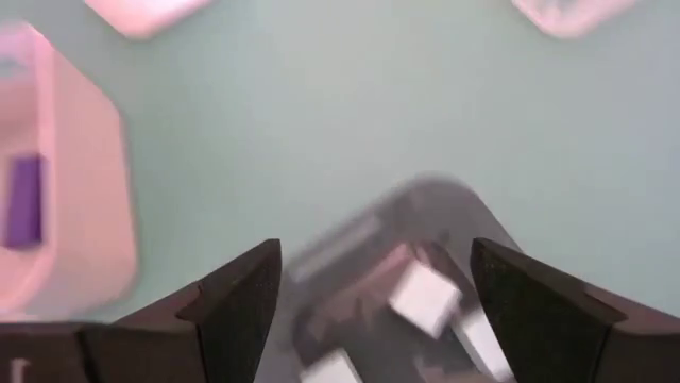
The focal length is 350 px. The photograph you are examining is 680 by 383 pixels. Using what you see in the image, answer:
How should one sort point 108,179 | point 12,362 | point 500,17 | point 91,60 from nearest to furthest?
point 12,362
point 108,179
point 500,17
point 91,60

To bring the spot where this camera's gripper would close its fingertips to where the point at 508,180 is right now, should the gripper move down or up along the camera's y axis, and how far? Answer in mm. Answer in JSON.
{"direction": "up", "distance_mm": 28}

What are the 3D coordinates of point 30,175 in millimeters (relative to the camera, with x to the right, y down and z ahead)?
(-248, -15, 270)

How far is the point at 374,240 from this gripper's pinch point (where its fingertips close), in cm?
13.0

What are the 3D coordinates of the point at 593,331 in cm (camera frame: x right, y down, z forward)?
(4.5, 2.4, 6.0)

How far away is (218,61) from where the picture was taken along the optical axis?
302 mm

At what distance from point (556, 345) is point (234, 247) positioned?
0.716 ft

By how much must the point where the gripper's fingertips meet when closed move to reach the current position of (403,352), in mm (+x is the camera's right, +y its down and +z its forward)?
(28, 81, 104)

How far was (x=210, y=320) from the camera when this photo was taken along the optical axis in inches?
2.41

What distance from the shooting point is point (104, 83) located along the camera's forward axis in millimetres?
309

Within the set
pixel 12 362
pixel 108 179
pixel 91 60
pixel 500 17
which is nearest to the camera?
pixel 12 362

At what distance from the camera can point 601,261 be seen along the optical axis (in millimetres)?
215

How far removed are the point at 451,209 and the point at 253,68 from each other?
20.1cm

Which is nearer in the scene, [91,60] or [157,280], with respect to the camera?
[157,280]

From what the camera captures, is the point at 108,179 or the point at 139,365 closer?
the point at 139,365

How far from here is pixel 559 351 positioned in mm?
68

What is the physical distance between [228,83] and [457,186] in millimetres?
206

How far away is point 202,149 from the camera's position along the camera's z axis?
27.7cm

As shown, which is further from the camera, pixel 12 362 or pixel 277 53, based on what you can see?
pixel 277 53

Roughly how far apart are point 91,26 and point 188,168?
0.648 feet

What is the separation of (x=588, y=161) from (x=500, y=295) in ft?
0.663

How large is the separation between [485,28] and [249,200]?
236 millimetres

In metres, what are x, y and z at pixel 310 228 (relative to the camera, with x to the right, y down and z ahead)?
(-0.022, 0.025, 0.247)

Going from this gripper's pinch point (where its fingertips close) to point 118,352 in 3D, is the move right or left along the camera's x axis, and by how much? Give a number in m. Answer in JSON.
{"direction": "left", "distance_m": 0.037}

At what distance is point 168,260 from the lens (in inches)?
9.97

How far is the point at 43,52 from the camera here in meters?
0.222

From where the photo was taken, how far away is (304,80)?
286 mm
